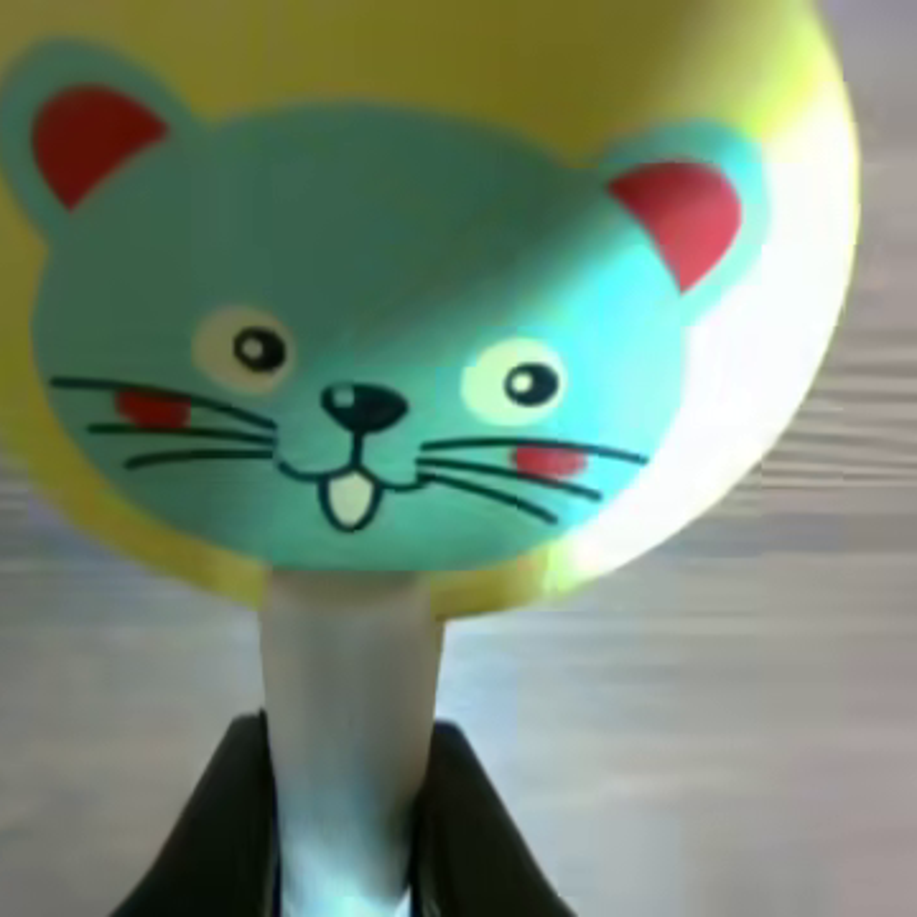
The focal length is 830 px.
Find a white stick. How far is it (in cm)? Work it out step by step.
Pixel: (350, 627)
Endpoints: (271, 743), (426, 743)
Size in pixels = 426 − 271 = 155 px
Real size ≈ 1.5 cm
Distance from the camera = focal length × real size / size in pixels = 830 × 1.5 / 155 = 8.0 cm
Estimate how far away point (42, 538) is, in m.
0.138
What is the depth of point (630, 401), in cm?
7.2
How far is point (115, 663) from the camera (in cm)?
16.3
